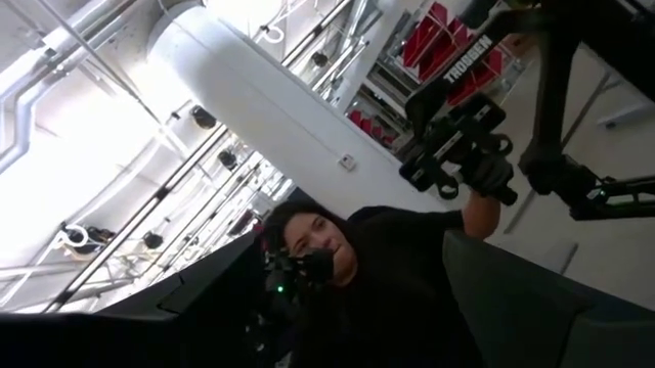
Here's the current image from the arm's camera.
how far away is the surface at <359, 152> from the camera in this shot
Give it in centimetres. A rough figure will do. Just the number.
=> 272
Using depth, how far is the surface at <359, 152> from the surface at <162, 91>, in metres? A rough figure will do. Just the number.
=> 2.00
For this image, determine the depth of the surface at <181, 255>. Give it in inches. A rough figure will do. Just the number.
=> 183
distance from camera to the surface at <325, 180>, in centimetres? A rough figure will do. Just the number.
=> 265
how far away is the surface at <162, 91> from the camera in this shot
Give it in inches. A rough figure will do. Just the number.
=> 124
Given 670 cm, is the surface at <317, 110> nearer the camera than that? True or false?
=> True
